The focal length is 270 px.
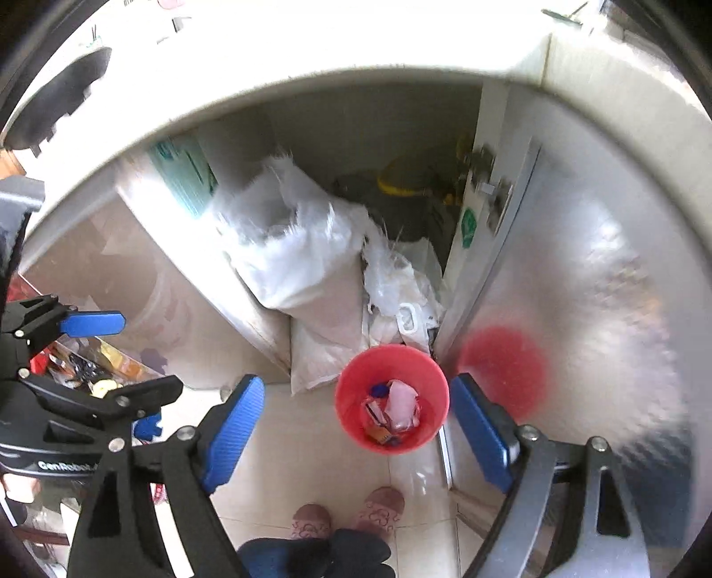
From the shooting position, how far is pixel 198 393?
0.765 m

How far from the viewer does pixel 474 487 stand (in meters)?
0.376

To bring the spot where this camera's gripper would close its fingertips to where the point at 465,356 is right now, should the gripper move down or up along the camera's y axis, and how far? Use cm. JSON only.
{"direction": "down", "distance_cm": 5.2}

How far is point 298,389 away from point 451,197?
54.3 cm

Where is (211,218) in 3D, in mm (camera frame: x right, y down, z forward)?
(-204, -119, 325)

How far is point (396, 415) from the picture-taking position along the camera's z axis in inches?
24.76

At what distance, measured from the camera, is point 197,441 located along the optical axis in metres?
0.064

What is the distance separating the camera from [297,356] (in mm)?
648

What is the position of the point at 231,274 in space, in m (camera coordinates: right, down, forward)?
(-0.194, -0.044, 0.382)

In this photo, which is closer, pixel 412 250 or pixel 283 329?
pixel 412 250

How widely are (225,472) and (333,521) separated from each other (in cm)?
71.8

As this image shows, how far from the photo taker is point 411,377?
0.621 metres

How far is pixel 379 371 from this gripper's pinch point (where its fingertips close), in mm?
519

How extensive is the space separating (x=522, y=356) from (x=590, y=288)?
0.429ft

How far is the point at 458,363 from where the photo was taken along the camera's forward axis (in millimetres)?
454

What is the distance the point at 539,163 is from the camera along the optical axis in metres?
0.147

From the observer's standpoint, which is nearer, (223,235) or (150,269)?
(150,269)

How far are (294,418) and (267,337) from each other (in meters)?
0.323

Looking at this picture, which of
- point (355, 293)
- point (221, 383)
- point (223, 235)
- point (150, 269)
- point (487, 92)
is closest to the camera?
point (487, 92)

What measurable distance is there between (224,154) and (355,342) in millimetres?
486

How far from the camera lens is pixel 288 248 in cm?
33.7

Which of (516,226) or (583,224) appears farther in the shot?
(516,226)

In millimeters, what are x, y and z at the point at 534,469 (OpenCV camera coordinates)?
(47, 44, 51)

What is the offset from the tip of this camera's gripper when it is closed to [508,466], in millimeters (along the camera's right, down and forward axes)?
(42, 10, -71)

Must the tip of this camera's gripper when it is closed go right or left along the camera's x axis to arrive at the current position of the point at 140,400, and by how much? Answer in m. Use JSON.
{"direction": "left", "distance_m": 0.108}

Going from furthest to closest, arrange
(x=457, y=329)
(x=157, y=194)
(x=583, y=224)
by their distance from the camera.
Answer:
(x=457, y=329) → (x=157, y=194) → (x=583, y=224)

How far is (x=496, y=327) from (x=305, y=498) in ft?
2.167
